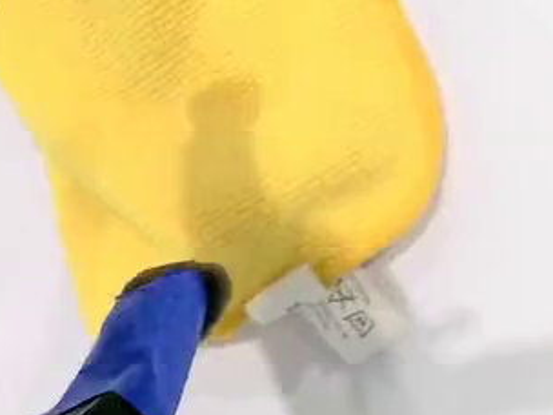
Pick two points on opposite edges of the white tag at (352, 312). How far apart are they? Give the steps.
True size ~ 3.7 cm
Edge pixels: (277, 280), (401, 334)
Size in pixels = sqrt((401 - 277)**2 + (334 - 280)**2) = 135 px
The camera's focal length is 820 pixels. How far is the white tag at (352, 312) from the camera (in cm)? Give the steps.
Distance = focal length * true size / size in pixels = 820 * 3.7 / 135 = 22.5 cm
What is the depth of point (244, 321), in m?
0.245
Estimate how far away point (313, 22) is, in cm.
22.3
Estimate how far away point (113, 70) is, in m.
0.247
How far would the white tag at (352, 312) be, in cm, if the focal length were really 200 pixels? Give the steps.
Distance = focal length * true size / size in pixels = 200 * 3.7 / 135 = 5.5 cm
